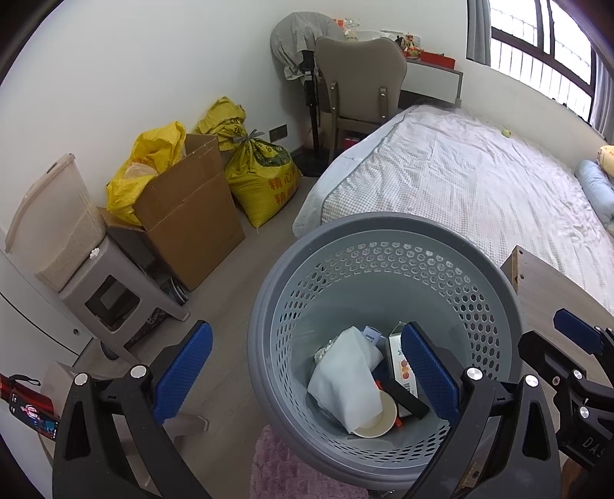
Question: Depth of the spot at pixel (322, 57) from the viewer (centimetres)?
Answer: 85.9 cm

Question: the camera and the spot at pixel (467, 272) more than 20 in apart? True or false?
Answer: false

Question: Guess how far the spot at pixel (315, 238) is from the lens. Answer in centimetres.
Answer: 22.5 cm

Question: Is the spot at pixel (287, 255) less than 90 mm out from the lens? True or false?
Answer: false

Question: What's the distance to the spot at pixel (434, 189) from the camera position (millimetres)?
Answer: 471 mm

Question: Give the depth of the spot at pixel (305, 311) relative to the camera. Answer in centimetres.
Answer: 27.5 cm

